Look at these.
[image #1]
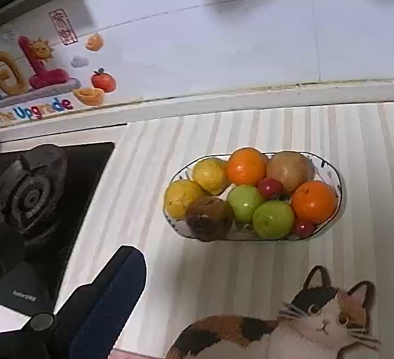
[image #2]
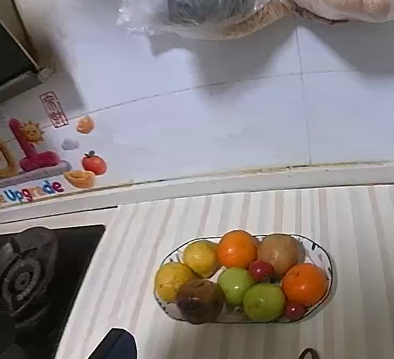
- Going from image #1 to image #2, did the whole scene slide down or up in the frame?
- Down.
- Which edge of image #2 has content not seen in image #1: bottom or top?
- Top.
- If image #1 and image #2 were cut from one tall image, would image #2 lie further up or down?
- Up.
